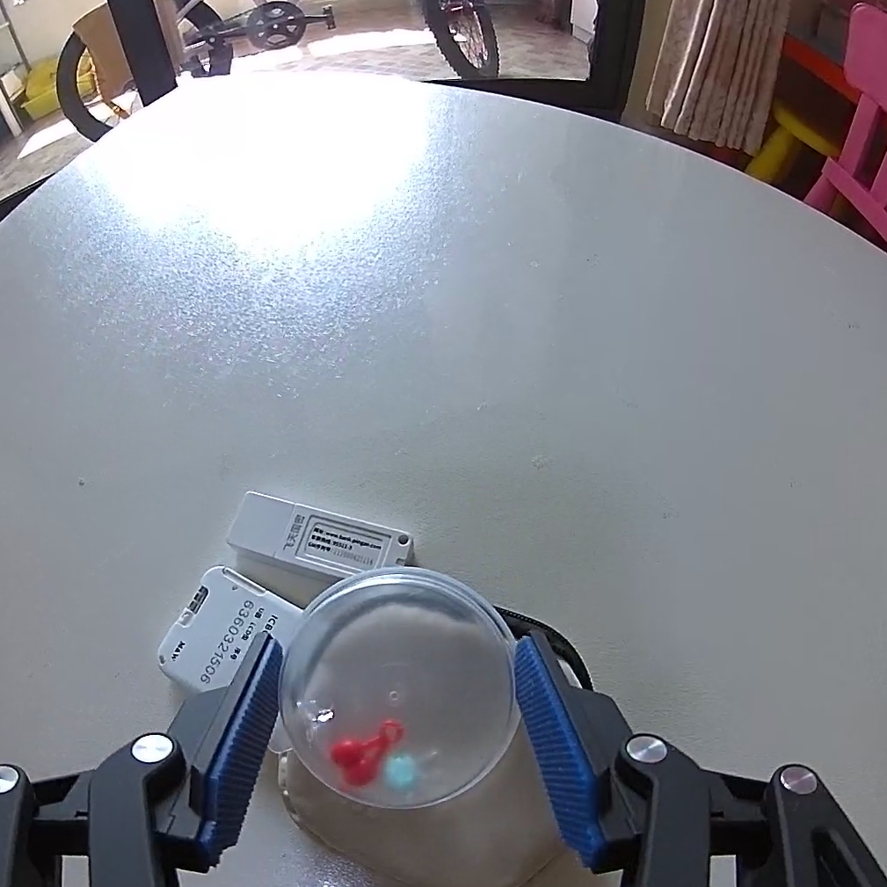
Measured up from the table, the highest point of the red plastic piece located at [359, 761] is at 26 millimeters.
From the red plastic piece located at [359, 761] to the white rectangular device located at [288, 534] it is 73 millimeters.
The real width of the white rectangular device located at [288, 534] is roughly 20 millimeters.
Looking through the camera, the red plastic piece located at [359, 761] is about 121 millimeters away.
